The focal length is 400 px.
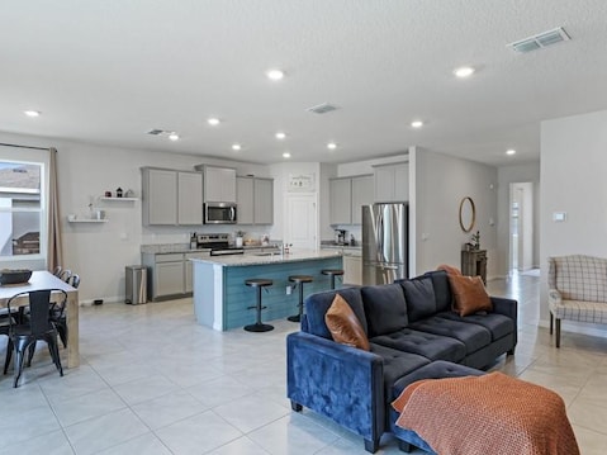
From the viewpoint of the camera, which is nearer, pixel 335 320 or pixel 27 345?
pixel 335 320

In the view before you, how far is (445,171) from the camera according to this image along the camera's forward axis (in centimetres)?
784

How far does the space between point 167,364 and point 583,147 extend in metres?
5.42

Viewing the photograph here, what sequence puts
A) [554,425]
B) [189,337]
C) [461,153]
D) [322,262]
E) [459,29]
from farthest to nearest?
[461,153] → [322,262] → [189,337] → [459,29] → [554,425]

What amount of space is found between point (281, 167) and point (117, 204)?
3.57 meters

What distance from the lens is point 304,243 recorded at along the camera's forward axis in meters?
8.92

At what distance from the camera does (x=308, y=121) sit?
17.0ft

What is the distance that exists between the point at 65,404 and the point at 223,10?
3.07 m

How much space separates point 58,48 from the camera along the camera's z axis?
2927 mm

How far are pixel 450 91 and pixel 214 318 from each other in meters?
3.82

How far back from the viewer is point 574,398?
10.7 ft

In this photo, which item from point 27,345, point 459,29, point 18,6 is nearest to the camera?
point 18,6

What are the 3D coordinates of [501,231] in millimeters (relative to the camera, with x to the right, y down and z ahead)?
(4686, 91, 9714)

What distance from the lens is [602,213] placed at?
16.1 feet

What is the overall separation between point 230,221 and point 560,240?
18.3 feet

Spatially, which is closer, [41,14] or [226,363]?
[41,14]

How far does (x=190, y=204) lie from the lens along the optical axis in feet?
24.5

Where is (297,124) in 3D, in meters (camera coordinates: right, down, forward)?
(-0.09, -1.39, 5.38)

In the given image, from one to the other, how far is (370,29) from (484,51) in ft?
3.33

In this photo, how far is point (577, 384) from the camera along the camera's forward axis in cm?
352

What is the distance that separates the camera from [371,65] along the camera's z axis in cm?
339

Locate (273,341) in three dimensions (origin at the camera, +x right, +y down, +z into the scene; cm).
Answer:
(-36, 133, 463)

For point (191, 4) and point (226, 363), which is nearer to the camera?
point (191, 4)
